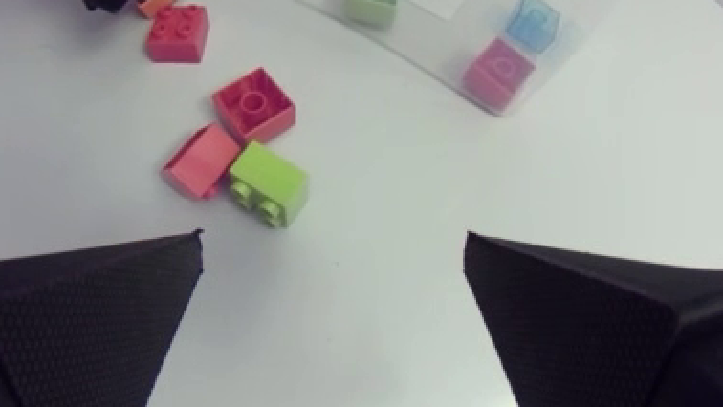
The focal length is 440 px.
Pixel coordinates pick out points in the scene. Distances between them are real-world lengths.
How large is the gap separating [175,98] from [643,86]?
34.3 cm

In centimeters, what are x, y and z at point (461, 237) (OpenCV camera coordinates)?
(5.2, 1.9, 22.4)

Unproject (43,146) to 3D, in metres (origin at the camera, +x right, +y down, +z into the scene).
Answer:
(-0.188, -0.026, 0.206)

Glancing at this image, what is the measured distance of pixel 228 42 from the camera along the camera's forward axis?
248 millimetres

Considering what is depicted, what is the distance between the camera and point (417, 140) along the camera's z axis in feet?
0.79

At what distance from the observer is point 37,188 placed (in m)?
0.20

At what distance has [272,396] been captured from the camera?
18.4 centimetres

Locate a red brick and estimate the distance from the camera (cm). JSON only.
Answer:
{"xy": [255, 104], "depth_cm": 21.7}

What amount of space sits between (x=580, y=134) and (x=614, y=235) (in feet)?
0.23

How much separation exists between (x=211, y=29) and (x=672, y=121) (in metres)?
0.35

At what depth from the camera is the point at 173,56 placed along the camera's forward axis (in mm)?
233

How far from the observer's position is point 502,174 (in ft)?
0.79

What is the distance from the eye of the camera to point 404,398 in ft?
0.63

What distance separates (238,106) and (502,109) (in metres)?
0.15

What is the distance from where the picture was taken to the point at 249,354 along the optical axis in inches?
7.46

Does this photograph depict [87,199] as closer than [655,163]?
Yes

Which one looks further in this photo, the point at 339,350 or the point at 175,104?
the point at 175,104

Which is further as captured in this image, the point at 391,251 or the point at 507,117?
the point at 507,117
